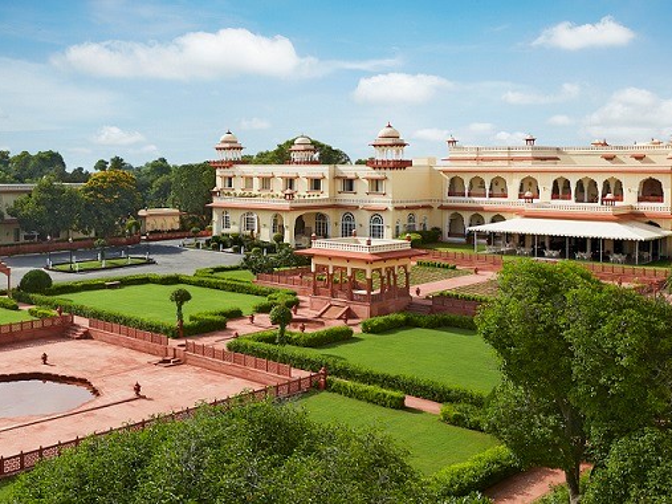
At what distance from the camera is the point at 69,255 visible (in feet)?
190

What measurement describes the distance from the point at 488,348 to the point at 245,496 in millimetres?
21462

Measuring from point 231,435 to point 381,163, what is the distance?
49107mm

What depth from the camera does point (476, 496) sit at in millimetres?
13897

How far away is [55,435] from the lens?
21242 millimetres

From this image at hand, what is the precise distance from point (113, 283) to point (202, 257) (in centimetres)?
1296

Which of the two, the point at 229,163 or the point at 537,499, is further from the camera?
the point at 229,163

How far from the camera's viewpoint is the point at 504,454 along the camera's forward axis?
18270 millimetres

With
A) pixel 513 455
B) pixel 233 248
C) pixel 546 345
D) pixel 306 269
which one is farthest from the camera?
pixel 233 248

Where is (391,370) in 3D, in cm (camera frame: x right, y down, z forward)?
(181, 386, 2635)

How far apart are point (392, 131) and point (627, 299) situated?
153 feet

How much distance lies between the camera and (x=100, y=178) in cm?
6489

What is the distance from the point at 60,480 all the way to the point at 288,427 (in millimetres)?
3266

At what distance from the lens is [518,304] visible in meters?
14.2

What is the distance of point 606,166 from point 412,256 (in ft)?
72.6

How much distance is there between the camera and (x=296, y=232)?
64.3 meters

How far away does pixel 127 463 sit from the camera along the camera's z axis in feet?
35.9

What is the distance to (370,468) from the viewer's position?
35.3 feet

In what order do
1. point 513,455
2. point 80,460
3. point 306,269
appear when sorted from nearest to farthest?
1. point 80,460
2. point 513,455
3. point 306,269

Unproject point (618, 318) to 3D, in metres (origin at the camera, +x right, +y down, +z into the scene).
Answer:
(4.56, 1.08, 13.06)

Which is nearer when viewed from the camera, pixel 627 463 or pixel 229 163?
pixel 627 463

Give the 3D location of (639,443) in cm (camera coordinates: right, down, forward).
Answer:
(463, 292, 1234)

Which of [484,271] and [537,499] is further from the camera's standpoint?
[484,271]
